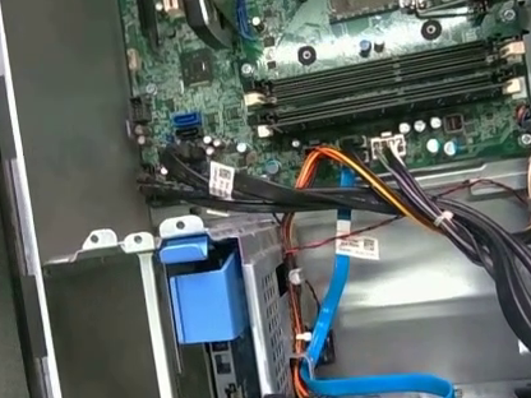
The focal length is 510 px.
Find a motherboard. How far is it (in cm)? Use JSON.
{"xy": [286, 32], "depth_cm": 31.9}
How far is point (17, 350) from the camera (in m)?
0.188
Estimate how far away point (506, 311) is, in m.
0.211
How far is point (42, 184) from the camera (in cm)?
20.8
